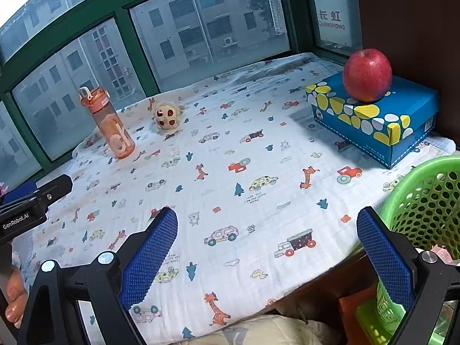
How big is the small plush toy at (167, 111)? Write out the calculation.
Real size ≈ 8.1 cm
Edge pixels: (167, 101), (167, 130)
Size in pixels = 130 - 101 = 29 px
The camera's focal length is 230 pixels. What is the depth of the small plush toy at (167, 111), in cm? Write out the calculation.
Distance = focal length · real size / size in pixels = 230 · 8.1 / 29 = 64.2 cm
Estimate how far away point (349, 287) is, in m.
0.43
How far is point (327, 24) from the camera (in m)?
1.03
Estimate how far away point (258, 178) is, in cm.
40.9
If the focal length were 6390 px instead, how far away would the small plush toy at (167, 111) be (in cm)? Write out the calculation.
Distance = focal length · real size / size in pixels = 6390 · 8.1 / 29 = 1784.8 cm
